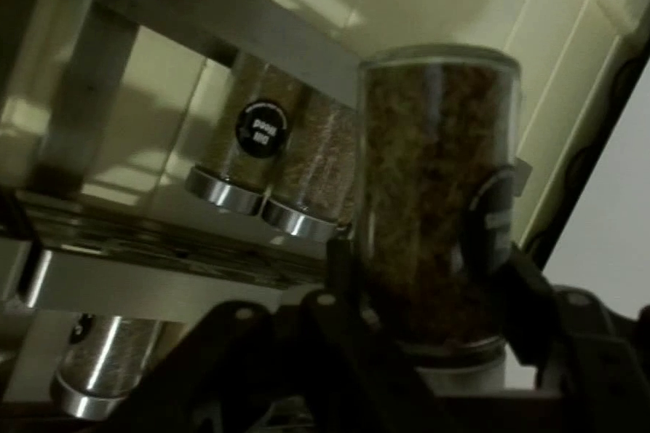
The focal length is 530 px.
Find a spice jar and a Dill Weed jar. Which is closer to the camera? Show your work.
Spice jar: pixel (228, 177), depth ~ 29.2 cm
Dill Weed jar: pixel (438, 90), depth ~ 13.1 cm
Comparison: 13.1 < 29.2
Answer: Dill Weed jar
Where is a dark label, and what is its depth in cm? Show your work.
Location: (260, 121)
Edge pixels: (261, 100), (261, 158)
Span in the image = 158 - 100 = 58 px
True span ~ 3.1 cm
Depth = focal length * true span / span in the image = 530 * 3.1 / 58 = 28.3 cm
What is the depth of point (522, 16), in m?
0.466
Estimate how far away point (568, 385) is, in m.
0.096
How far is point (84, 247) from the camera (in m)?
0.241
